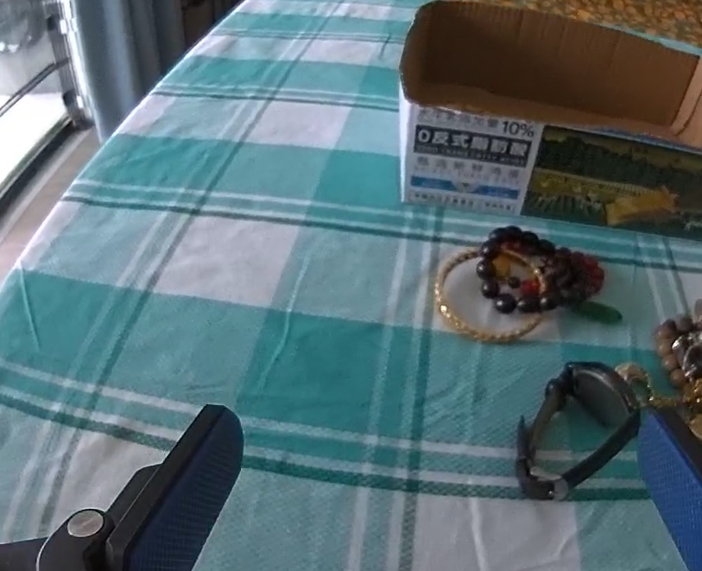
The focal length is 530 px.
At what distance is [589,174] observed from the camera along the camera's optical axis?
0.33 meters

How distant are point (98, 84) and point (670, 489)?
1982mm

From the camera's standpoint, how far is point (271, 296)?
31.4 centimetres

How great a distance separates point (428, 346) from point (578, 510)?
119 mm

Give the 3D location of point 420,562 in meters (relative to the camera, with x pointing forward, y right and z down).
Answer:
(0.207, 0.026, 0.120)

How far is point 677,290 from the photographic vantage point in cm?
31.7

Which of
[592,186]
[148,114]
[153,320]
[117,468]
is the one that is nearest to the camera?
[117,468]

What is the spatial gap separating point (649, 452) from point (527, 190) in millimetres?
276

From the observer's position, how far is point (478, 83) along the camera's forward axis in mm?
492

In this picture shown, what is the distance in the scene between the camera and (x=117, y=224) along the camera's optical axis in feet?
1.18

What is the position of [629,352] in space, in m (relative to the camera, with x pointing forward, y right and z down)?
(0.284, 0.163, 0.041)

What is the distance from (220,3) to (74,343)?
7.548 ft

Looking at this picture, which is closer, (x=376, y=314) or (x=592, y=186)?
(x=376, y=314)

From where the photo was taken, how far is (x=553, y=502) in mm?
223

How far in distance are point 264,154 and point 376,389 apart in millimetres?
234

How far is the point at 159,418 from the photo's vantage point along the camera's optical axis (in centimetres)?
25.6

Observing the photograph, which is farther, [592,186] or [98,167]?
[98,167]

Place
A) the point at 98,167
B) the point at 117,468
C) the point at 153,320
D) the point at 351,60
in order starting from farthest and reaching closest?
the point at 351,60 > the point at 98,167 > the point at 153,320 > the point at 117,468

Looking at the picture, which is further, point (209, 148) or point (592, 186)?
point (209, 148)

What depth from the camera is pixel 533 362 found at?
281 millimetres

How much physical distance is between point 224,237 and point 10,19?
2.31m

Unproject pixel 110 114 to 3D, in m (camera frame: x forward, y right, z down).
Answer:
(1.745, -0.902, -0.604)

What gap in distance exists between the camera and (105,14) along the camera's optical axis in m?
1.51
